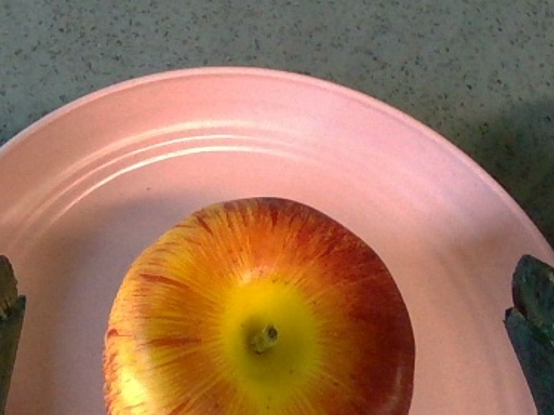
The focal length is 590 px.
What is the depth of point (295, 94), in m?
0.209
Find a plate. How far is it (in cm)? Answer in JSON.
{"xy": [101, 175], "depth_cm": 19.9}
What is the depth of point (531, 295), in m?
0.093
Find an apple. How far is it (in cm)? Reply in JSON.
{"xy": [258, 354], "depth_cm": 11.6}
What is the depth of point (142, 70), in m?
0.245
